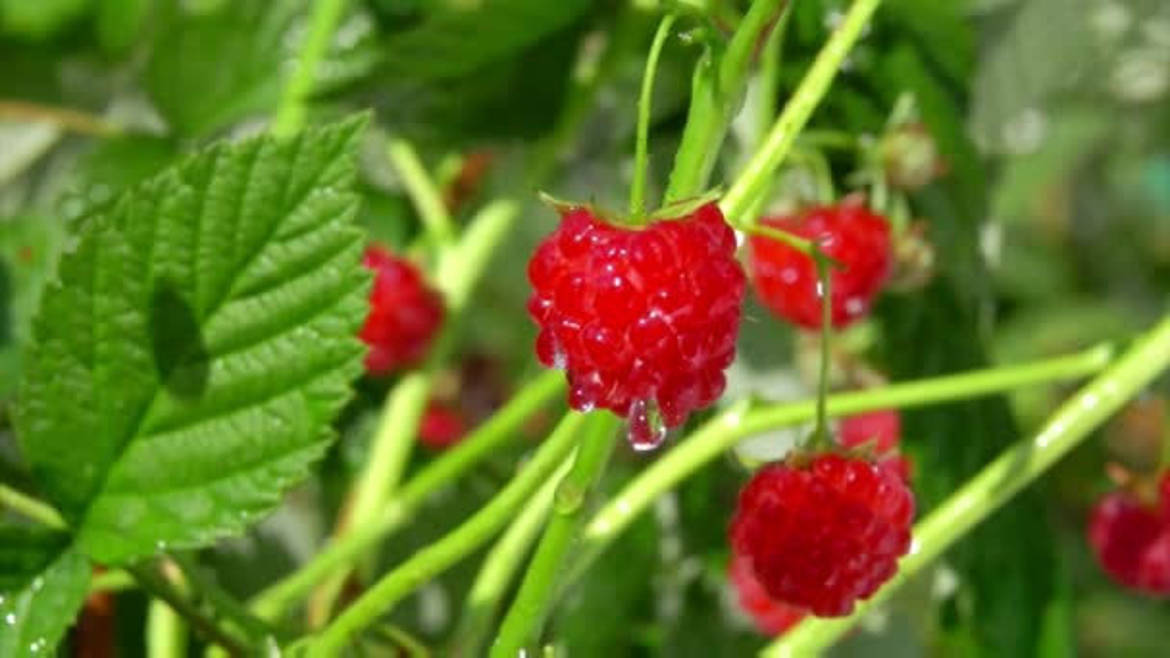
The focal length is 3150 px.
Between the raspberry near [639, 314] and the berry stalk near [807, 412], the one more in the foreground is the raspberry.
Between the green leaf near [197, 345] and the surface at [399, 308], the one more in the foreground is the green leaf near [197, 345].
Going straight from the surface at [687, 224] to the berry stalk near [807, 412] covers 6.1 centimeters.
The distance between the camera and the surface at [74, 426] comes out to 29.5 centimeters.
